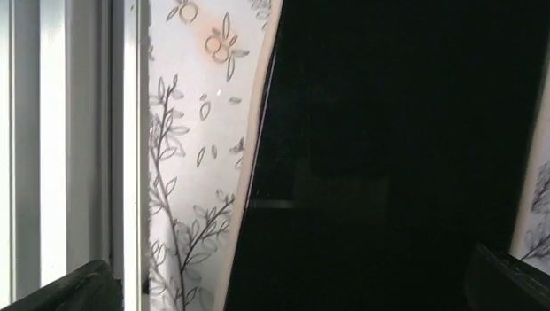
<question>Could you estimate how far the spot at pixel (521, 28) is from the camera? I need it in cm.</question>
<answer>10.1</answer>
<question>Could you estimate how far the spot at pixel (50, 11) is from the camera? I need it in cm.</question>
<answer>12.1</answer>
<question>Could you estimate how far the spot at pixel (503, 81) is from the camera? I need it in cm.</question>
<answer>10.2</answer>
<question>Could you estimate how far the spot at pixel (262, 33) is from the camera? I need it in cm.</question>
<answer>11.3</answer>
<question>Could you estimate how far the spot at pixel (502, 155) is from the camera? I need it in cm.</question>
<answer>10.3</answer>
